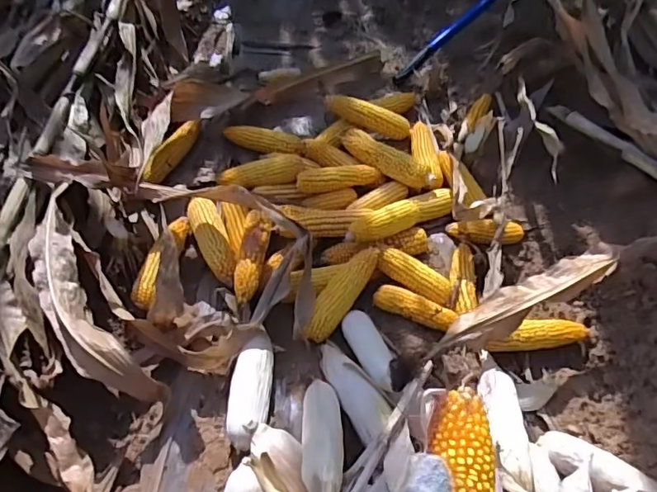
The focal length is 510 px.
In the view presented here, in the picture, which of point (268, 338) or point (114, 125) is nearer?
point (268, 338)

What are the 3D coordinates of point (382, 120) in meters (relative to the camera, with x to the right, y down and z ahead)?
(0.117, -0.273, 1.109)

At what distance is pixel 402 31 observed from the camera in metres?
1.41

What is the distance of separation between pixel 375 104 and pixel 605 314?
621 millimetres

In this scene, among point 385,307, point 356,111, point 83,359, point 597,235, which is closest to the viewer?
point 83,359

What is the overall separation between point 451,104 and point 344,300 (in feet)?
2.09

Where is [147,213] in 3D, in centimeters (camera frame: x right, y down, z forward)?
(-36.9, -6.6, 104.5)

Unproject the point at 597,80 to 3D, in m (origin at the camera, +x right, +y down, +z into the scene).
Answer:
(0.497, -0.306, 0.948)

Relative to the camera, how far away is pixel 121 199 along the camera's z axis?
1.00m

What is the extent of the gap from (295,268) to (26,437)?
46.2cm

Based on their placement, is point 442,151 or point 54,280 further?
point 442,151

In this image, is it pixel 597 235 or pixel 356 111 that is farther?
pixel 356 111

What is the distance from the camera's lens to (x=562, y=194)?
1032 millimetres

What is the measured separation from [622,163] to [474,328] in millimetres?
472

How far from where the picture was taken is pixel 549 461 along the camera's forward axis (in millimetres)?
719

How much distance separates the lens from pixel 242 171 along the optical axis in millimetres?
1011

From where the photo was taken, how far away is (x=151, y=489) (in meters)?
0.72

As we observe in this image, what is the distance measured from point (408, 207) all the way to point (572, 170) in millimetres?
422

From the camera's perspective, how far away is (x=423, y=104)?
1.22 metres

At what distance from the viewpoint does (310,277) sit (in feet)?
2.80

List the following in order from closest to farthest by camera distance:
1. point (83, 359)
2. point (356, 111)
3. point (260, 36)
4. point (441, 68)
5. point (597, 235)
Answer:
1. point (83, 359)
2. point (597, 235)
3. point (356, 111)
4. point (441, 68)
5. point (260, 36)

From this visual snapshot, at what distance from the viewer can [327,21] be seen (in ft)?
4.69

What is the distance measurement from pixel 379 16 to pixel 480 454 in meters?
1.36
